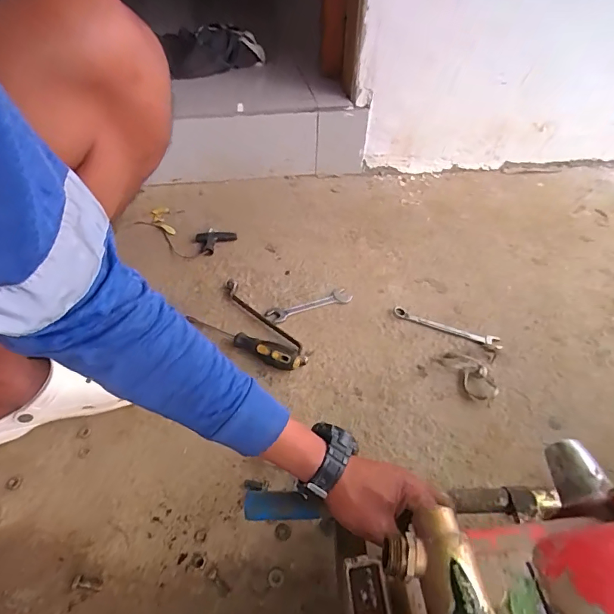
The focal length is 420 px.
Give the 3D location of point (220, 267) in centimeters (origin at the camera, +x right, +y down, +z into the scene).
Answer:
(-16.1, -7.4, 77.5)

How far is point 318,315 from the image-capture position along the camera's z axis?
0.707 meters

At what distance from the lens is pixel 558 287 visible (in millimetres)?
813

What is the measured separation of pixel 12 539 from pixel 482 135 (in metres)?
1.199

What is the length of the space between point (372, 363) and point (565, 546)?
0.385m

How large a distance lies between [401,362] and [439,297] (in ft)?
0.579

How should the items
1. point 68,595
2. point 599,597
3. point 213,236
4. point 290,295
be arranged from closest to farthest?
point 599,597 < point 68,595 < point 290,295 < point 213,236

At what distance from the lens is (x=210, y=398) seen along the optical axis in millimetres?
367

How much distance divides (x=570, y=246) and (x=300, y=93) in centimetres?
68.9

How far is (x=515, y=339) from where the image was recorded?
0.707 metres

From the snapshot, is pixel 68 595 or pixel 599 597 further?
pixel 68 595

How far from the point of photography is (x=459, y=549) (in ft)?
0.695

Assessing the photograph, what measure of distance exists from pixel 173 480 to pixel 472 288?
598 millimetres

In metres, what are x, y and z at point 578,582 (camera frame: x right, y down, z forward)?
(0.172, 0.174, 0.263)

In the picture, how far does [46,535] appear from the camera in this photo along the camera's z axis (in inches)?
18.58

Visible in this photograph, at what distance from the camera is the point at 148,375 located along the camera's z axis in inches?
13.75

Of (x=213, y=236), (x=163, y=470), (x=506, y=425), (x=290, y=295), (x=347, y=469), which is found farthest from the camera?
(x=213, y=236)

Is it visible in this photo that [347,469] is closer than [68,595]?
Yes

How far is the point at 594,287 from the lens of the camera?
2.730ft

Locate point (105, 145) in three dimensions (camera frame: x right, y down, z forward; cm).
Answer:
(-15.6, -12.5, 32.3)

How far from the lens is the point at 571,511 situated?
306 mm

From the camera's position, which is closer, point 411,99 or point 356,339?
point 356,339

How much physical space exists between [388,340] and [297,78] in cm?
70.5
